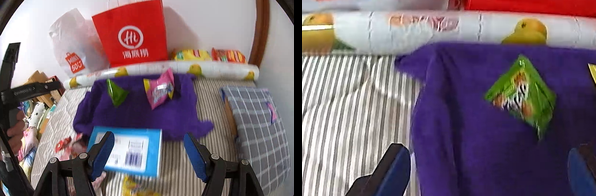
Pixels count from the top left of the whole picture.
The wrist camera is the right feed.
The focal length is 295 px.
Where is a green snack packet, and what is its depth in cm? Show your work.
Pixel: (522, 95)
Edges: (501, 75), (553, 114)
Size in pixels = sqrt((553 - 501)^2 + (114 - 75)^2) = 65 px
Actual size ≈ 6.7 cm
Distance from the camera = focal length * actual size / size in pixels = 295 * 6.7 / 65 = 30.4 cm
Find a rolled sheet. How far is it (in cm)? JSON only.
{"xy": [494, 33], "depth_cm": 33.0}
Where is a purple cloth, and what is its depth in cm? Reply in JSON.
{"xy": [494, 172], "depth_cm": 27.8}
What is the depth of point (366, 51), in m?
0.323
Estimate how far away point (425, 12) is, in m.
0.317
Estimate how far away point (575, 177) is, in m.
0.100
